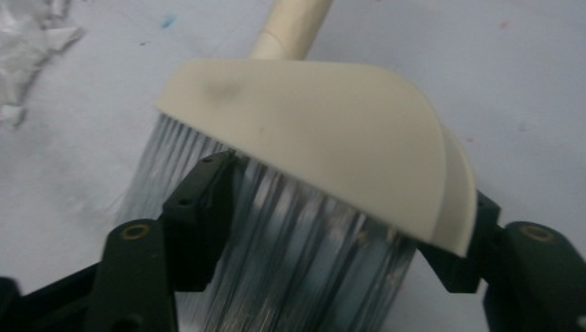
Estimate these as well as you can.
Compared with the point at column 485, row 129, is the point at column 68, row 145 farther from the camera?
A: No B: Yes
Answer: B: Yes
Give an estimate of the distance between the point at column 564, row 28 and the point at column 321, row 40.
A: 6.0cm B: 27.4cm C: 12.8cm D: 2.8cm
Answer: C: 12.8cm
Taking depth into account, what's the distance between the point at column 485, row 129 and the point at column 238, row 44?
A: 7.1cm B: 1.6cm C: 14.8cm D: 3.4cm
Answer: C: 14.8cm
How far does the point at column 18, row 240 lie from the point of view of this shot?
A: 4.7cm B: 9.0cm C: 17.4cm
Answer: C: 17.4cm
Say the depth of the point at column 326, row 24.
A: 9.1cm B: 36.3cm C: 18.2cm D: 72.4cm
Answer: C: 18.2cm
